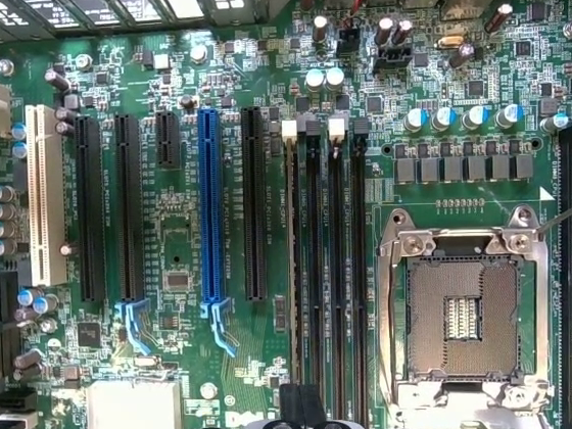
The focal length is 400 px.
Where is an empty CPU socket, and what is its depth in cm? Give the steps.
Pixel: (465, 315)
Endpoints: (463, 255), (463, 380)
Apparent size = 380 − 255 = 125 px
Physical size ≈ 5.9 cm
Distance from the camera = focal length × physical size ÷ apparent size = 400 × 5.9 ÷ 125 = 18.9 cm
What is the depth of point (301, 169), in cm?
19.2
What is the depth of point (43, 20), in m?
0.187
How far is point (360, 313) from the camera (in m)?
0.190
